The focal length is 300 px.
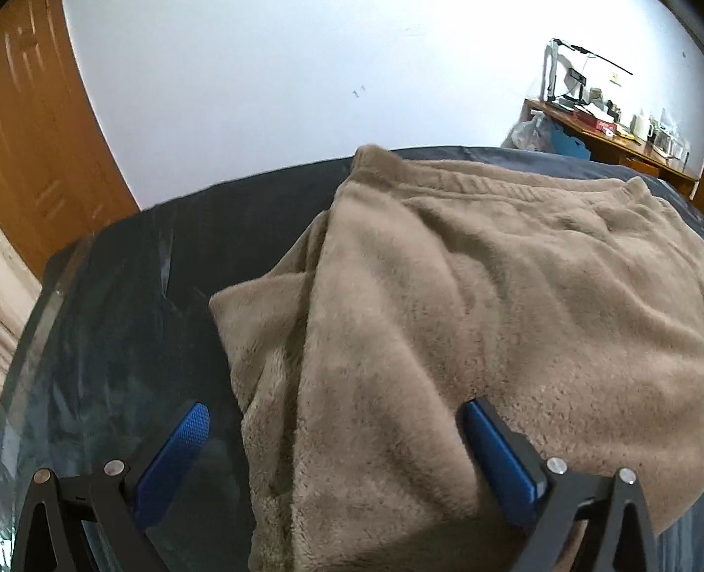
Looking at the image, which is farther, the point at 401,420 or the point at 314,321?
the point at 314,321

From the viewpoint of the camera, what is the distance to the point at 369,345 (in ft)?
0.310

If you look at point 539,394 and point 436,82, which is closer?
point 539,394

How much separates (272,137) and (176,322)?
51.34 inches

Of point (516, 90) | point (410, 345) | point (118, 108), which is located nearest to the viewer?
point (410, 345)

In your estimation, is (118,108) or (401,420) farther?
(118,108)

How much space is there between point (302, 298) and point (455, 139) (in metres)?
1.578

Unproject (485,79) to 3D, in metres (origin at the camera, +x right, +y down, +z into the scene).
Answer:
(0.678, -1.047, 1.117)

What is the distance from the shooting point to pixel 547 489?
4.7 cm

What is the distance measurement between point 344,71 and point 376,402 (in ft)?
4.552

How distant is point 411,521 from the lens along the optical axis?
6.2 centimetres

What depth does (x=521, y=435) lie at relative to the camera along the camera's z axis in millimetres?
68

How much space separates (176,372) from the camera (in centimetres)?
14.3

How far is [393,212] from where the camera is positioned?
0.498ft

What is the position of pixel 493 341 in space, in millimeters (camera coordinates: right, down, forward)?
(50, 19, 96)

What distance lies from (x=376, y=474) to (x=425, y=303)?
61mm

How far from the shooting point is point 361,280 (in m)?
0.115

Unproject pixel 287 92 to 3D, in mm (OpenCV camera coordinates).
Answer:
(-263, -863, 1091)

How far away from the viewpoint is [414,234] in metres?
0.136

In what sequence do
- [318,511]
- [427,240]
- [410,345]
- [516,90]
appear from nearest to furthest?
[318,511] < [410,345] < [427,240] < [516,90]

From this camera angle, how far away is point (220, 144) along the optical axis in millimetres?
1190

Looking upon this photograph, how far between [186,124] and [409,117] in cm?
104.3

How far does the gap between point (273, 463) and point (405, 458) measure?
0.131ft
